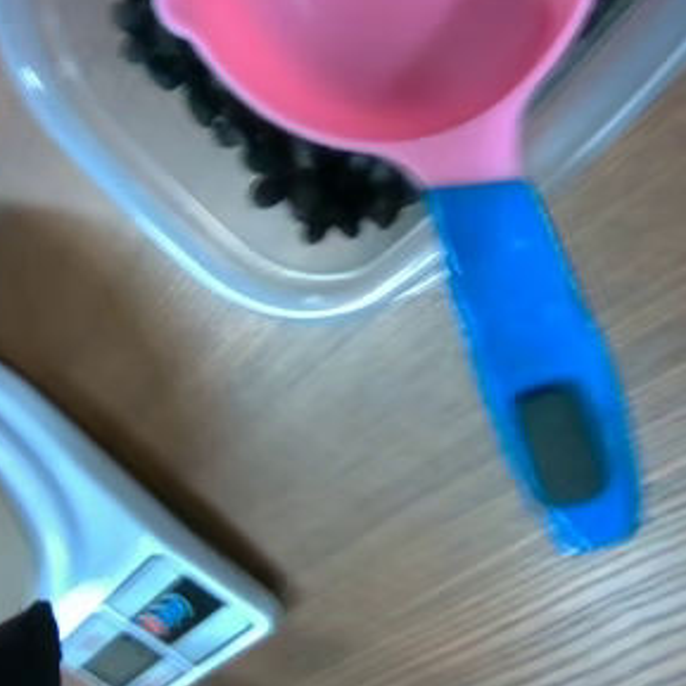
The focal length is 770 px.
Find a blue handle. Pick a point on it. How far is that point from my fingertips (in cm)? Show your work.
Where the fingertips would meet: at (429, 656), depth ≈ 9.5 cm
Blue handle: at (542, 361), depth ≈ 13.8 cm
Ahead = object depth − fingertip depth = 13.8 − 9.5 = 4.3 cm
Right of the fingertips ≈ 2.0 cm
Down from the fingertips ≈ -3.7 cm
Total distance = √(ahead² + right² + down²) = √(4.3² + 2.0² + (-3.7)²) = 6.0 cm
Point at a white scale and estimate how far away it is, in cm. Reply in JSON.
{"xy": [162, 611], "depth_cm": 35.7}
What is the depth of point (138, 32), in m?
0.179
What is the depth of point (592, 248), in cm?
22.0
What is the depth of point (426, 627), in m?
0.330
